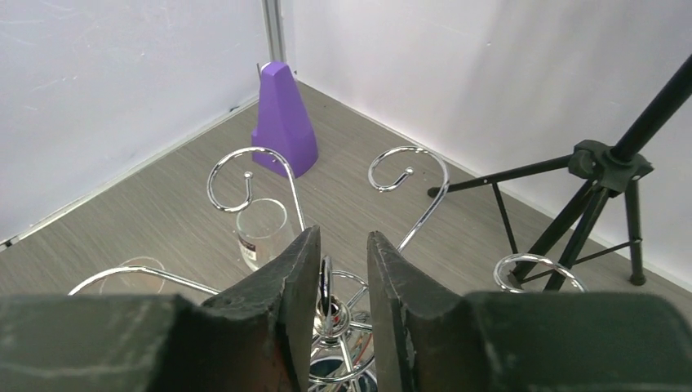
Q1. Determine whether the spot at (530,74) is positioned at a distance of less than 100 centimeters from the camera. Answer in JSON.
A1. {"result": true}

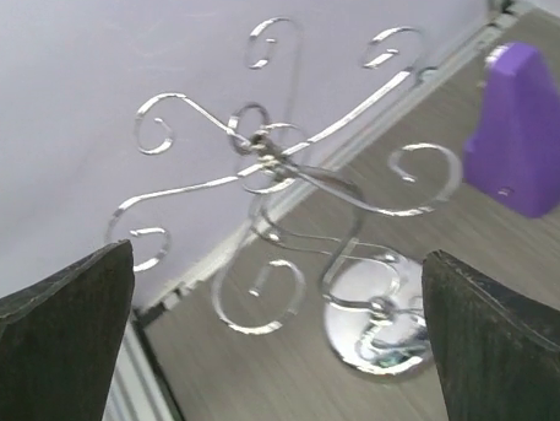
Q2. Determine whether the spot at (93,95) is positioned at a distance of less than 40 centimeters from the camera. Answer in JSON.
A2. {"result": false}

